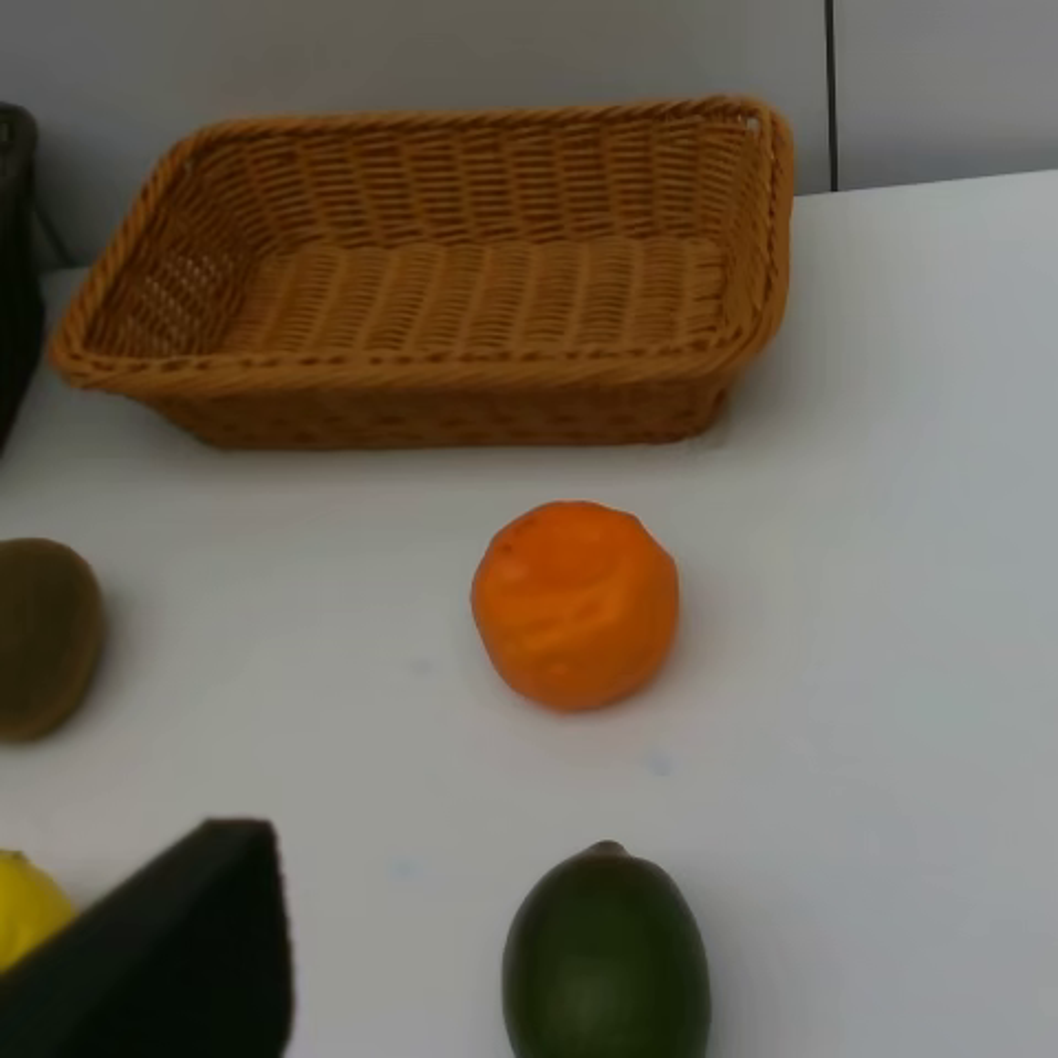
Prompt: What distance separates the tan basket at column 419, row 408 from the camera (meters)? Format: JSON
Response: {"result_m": 0.534}

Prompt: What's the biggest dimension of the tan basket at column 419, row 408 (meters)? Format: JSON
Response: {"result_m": 0.292}

